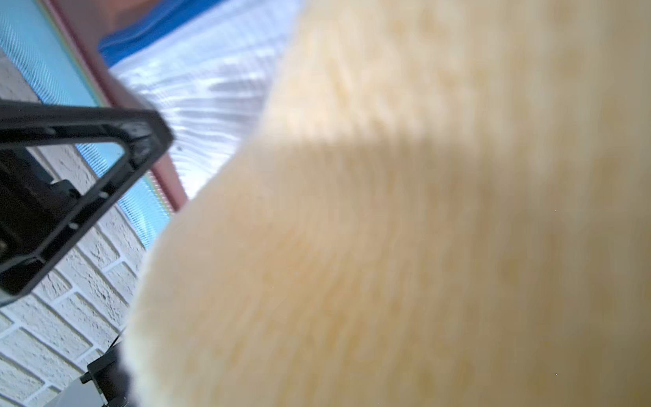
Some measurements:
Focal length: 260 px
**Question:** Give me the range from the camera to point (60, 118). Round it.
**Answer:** Roughly 9 cm.

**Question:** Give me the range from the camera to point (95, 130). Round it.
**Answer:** 10 cm or so.

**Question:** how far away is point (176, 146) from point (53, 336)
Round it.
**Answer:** About 72 cm, straight-line.

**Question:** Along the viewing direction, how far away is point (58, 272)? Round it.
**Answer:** It's 52 cm away.

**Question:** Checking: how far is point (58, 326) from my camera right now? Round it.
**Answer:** About 55 cm from the camera.

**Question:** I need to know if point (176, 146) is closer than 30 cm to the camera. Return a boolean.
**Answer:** true

